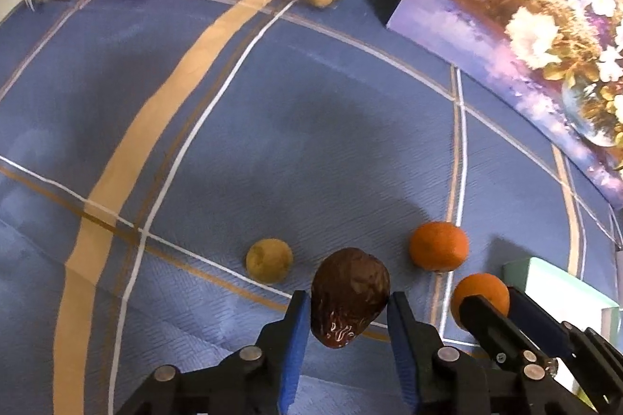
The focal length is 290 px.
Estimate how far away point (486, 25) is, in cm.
23.9
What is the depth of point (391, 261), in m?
0.19
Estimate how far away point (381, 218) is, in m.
0.19
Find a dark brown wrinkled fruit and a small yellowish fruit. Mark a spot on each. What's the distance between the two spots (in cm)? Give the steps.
Dark brown wrinkled fruit: at (349, 302), depth ≈ 11.5 cm
Small yellowish fruit: at (268, 261), depth ≈ 14.3 cm
Difference across the image ≈ 4.2 cm
Depth difference = 14.3 - 11.5 = 2.8 cm
Straight-line distance = √(difference across the image² + depth difference²) = √(4.2² + 2.8²) = 5.0 cm
